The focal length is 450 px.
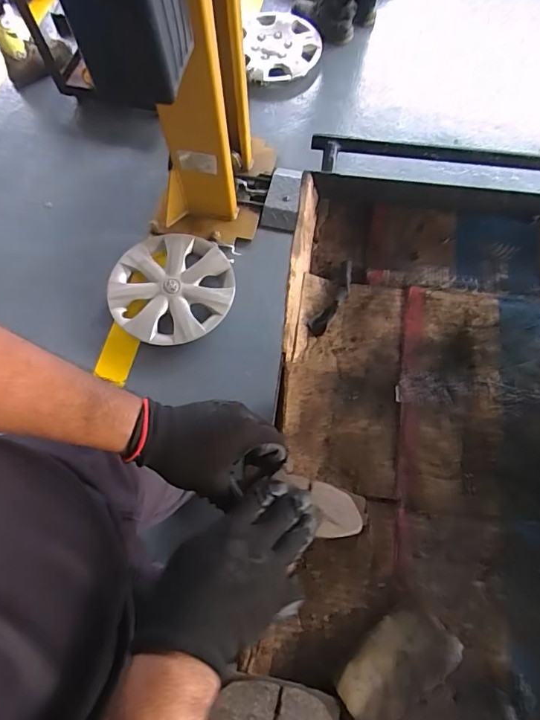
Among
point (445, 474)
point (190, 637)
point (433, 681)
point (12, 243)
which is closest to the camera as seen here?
point (190, 637)

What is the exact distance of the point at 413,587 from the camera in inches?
17.81

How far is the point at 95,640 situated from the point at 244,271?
4.454 ft

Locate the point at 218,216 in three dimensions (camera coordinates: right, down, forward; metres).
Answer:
(-0.190, -0.530, 1.658)

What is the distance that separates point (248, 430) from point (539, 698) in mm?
370

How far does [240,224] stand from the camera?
65.03 inches

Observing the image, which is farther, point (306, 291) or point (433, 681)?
point (306, 291)

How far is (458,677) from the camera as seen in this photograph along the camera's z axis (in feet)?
1.383

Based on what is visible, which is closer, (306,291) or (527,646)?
(527,646)

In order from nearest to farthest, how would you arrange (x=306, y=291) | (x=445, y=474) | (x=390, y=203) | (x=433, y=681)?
(x=433, y=681)
(x=445, y=474)
(x=306, y=291)
(x=390, y=203)

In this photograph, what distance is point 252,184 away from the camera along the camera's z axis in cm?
174.5

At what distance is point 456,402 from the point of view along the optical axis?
1.728 feet

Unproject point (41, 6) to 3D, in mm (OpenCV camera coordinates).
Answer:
(-1061, -1641, 2095)

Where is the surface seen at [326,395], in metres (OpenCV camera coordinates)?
(0.066, 0.041, 0.530)

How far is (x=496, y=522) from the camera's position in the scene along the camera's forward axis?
47.9 cm

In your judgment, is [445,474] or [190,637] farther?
[445,474]

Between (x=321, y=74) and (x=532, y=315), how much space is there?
6.930 ft

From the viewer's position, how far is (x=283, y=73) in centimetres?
212.0

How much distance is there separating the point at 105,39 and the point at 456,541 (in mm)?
986

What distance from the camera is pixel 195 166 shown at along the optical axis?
1.467 m

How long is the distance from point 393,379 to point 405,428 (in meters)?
0.059

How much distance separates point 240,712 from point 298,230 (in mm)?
499

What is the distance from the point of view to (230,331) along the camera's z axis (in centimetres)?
143.6
